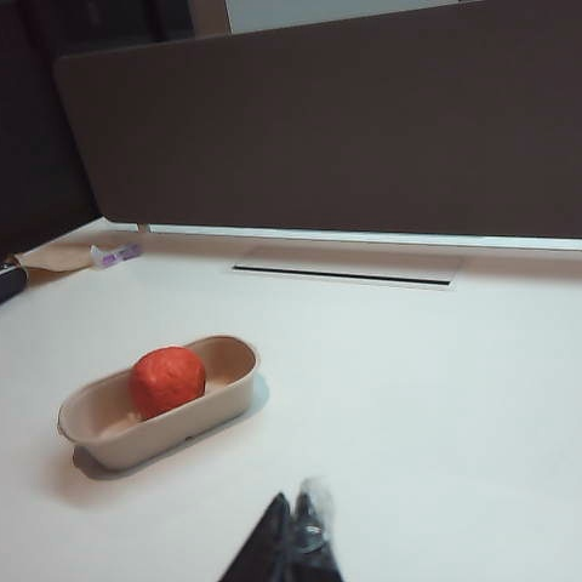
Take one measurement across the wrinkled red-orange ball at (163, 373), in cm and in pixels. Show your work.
Actual size ≈ 6.2 cm
Opposite edges: (153, 350), (178, 406)
Size in the image = √((178 - 153)² + (406 - 350)²) = 61 px
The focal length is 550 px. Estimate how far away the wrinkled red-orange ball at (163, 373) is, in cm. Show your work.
Distance from the camera = focal length · actual size / size in the image = 550 · 6.2 / 61 = 55.9 cm
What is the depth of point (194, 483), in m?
0.488
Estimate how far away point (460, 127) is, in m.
0.790
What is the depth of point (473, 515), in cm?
42.1
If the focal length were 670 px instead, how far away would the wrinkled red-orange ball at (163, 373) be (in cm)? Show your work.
Distance from the camera = focal length · actual size / size in the image = 670 · 6.2 / 61 = 68.1 cm
